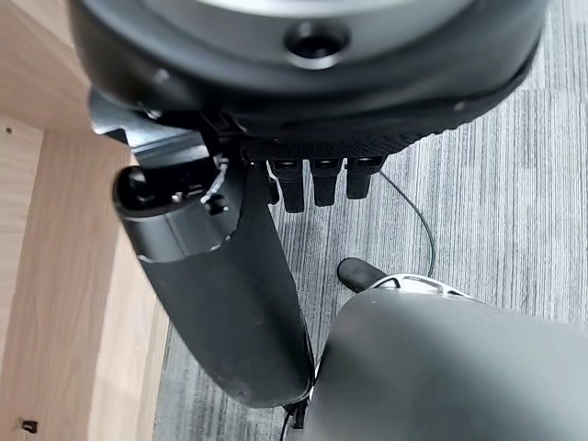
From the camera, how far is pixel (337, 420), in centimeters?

About 9.6 cm from the camera.

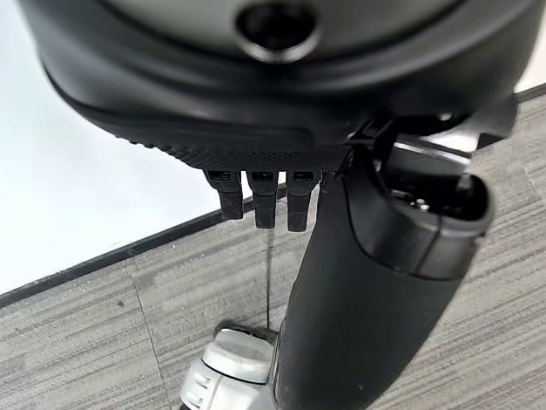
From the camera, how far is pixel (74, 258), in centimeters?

About 57.6 cm from the camera.

